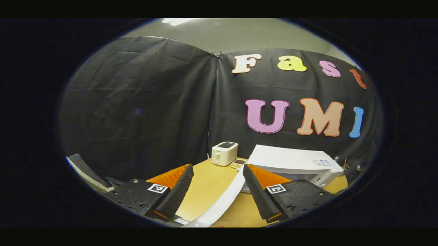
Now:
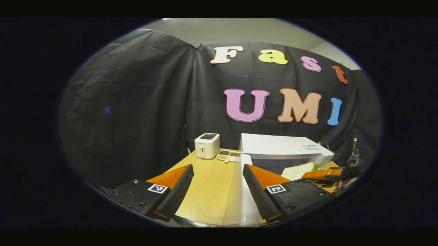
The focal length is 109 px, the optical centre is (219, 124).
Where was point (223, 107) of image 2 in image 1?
[244, 117]
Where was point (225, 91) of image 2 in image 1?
[246, 102]
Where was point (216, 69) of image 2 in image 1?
[237, 79]
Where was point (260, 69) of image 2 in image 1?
[279, 78]
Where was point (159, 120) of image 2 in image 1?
[182, 126]
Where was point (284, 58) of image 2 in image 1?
[302, 64]
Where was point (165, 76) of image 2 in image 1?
[188, 86]
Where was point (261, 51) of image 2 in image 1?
[279, 58]
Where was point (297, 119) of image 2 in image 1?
[318, 132]
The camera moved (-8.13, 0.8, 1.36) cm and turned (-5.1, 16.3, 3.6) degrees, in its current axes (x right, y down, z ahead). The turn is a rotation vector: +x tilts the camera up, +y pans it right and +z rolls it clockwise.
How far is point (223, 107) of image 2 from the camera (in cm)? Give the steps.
Same point in image 1: (244, 117)
Lens distortion: small
With the camera's turn undone = (244, 117) rotated by (5.1, -16.3, -3.6) degrees = (212, 107)
Parallax in x = 212 - 223 = -11 px
Pixels from centre = 212 - 219 = -7 px
Depth = (focal length · move right - pixels from centre · move ahead) / parallax = (109 · (-8.13) - (-7) · 1.36) / (-11) = (-886.17 - (-9.52)) / (-11) = -876.65 / (-11) = 79.7 cm
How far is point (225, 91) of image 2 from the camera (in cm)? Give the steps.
Same point in image 1: (246, 102)
Lens distortion: too large to triangulate
Depth ≈ 76.4 cm
